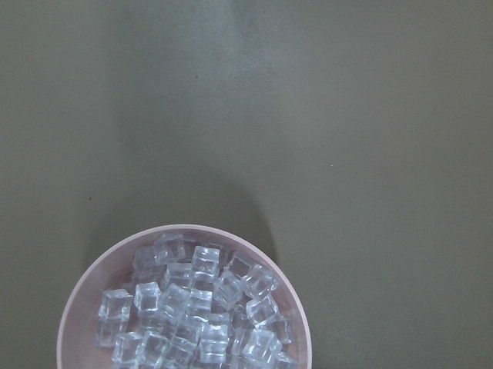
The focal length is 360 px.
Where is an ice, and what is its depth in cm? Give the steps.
Location: (260, 311)
Endpoints: (248, 317), (276, 303)
Size in pixels = √((276 − 248)² + (317 − 303)²) = 31 px
Actual size ≈ 2.8 cm
Distance from the camera = focal length × actual size / size in pixels = 360 × 2.8 / 31 = 32.5 cm
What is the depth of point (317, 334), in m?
0.37
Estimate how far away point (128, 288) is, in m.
0.33
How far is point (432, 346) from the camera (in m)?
0.36
